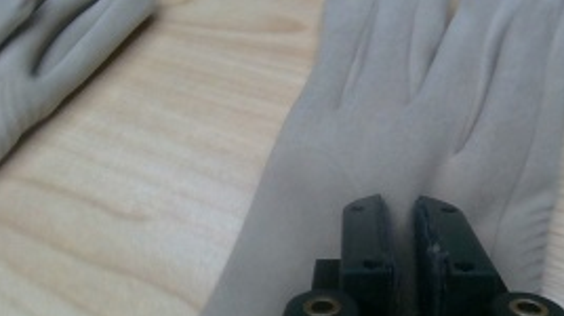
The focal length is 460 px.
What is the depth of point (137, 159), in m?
0.139
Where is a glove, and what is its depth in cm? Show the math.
Location: (430, 114)
Edges: (281, 134), (543, 244)
Span in the image = sqrt((543 - 281)^2 + (244 - 134)^2) = 284 px
Physical span: about 7.6 cm
Distance from the camera = focal length * physical span / span in the image = 460 * 7.6 / 284 = 12.3 cm
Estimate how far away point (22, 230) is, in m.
0.126
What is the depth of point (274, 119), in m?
0.147
